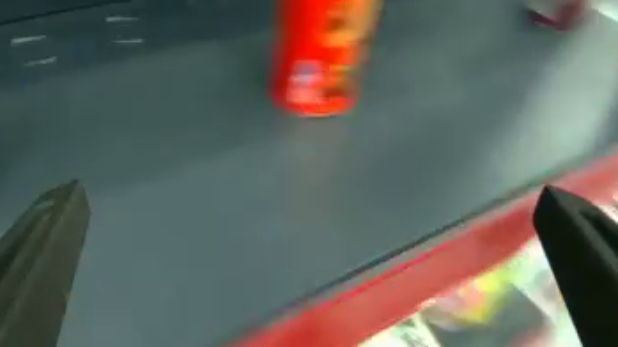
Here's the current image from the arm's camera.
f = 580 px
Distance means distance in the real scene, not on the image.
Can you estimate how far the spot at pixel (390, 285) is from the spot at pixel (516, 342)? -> 57.5 centimetres
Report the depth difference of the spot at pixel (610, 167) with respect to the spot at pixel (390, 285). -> 12.0 centimetres
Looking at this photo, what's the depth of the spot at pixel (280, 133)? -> 44.7 centimetres
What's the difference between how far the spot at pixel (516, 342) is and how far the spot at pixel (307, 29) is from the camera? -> 40.9 centimetres
